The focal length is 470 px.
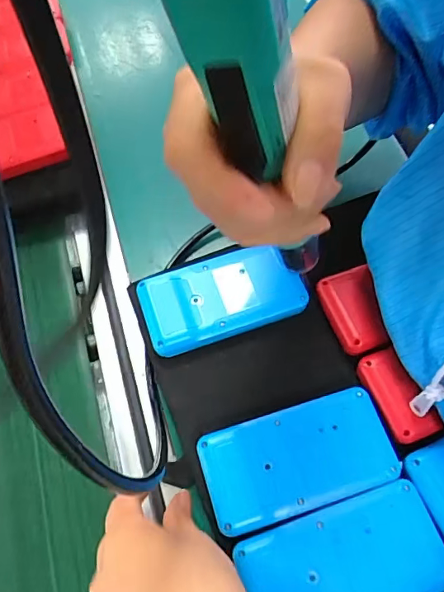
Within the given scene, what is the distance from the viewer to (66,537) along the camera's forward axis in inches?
14.23

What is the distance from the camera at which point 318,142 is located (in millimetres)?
165

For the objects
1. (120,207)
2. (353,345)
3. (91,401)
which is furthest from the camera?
(120,207)

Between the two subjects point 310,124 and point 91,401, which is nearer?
point 310,124

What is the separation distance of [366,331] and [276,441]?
0.329ft

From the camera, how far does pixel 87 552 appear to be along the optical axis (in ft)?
1.183

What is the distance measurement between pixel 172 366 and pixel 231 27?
25.8 cm

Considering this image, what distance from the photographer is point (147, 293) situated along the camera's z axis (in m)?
0.351

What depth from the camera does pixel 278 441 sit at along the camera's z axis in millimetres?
307

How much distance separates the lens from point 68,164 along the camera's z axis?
0.442 m

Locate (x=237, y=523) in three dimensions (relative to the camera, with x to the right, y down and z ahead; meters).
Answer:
(0.009, 0.138, 0.286)

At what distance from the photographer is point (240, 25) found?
0.126m

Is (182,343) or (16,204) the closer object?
(182,343)

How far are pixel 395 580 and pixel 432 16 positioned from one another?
332 mm

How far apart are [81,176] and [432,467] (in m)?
0.383

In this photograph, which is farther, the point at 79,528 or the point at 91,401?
the point at 91,401

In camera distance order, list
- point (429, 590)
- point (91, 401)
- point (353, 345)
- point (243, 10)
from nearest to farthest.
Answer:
point (243, 10) → point (429, 590) → point (353, 345) → point (91, 401)

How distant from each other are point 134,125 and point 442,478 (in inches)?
19.01

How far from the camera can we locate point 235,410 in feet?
1.119

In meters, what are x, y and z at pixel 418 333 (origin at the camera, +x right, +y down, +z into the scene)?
(0.123, 0.024, 0.295)

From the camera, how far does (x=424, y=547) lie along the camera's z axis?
28.1cm

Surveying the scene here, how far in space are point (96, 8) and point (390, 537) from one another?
67.3cm

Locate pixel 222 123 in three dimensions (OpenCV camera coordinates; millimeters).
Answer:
(0, -58, 159)
